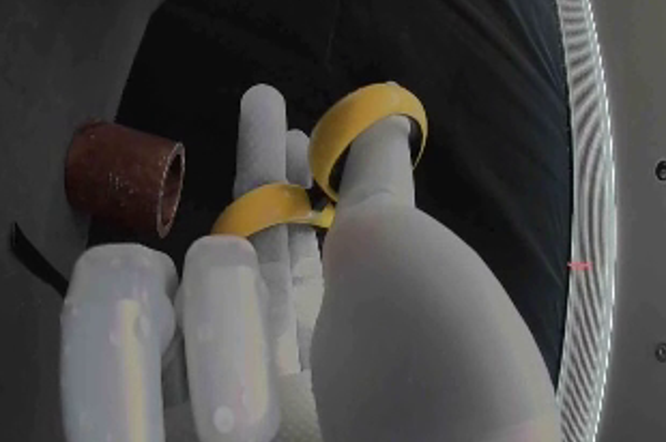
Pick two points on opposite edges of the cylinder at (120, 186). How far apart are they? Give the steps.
Physical span ≈ 7.6 cm
Edges: (110, 222), (136, 131)
Span in pixels = √((136 - 110)² + (222 - 131)²) = 95 px
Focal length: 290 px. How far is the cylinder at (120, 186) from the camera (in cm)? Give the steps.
Depth = focal length · physical span / span in pixels = 290 · 7.6 / 95 = 23.2 cm
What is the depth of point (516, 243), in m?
1.05
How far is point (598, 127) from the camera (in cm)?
111.0
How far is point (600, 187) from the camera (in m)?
1.09
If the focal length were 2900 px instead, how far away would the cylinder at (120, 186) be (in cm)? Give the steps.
Depth = focal length · physical span / span in pixels = 2900 · 7.6 / 95 = 232.0 cm
